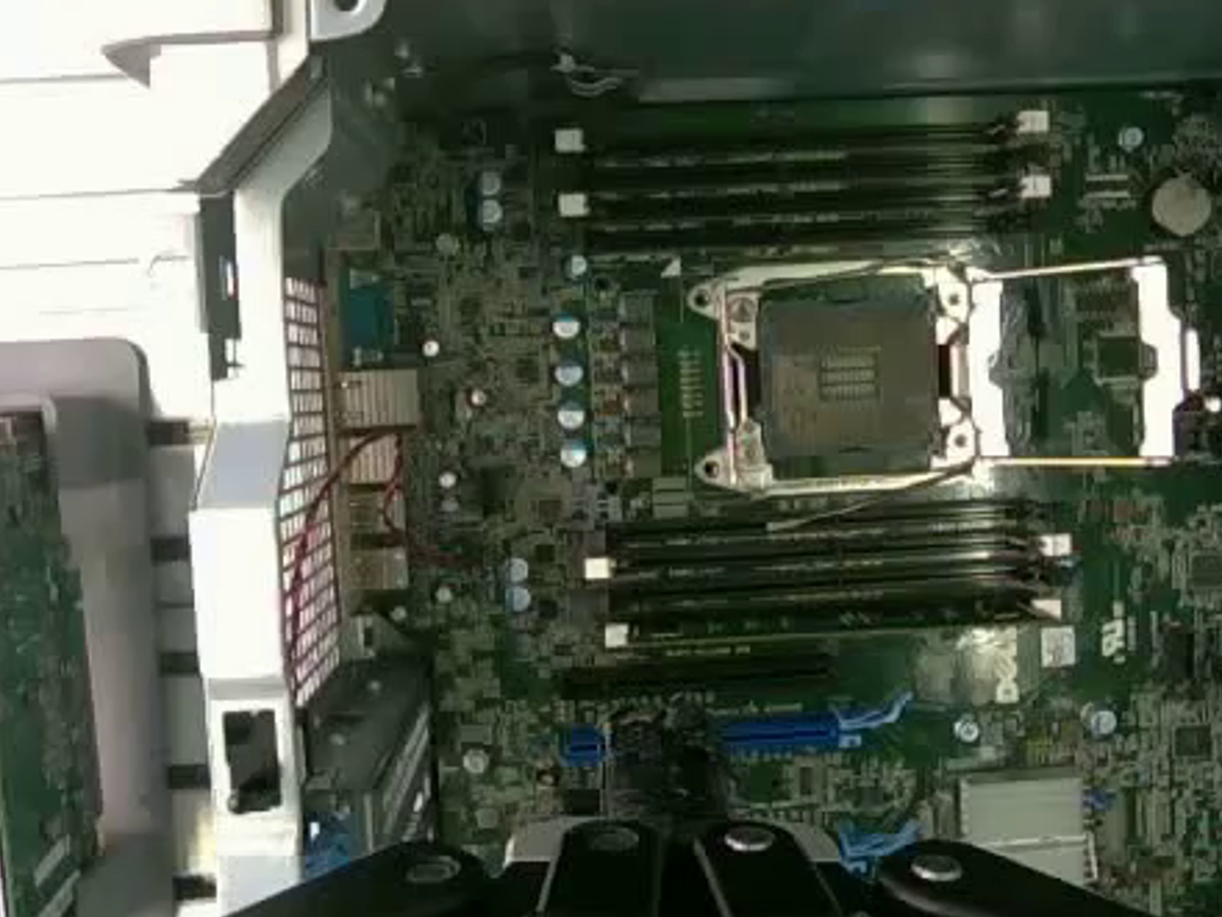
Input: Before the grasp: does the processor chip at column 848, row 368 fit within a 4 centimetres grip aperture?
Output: nope
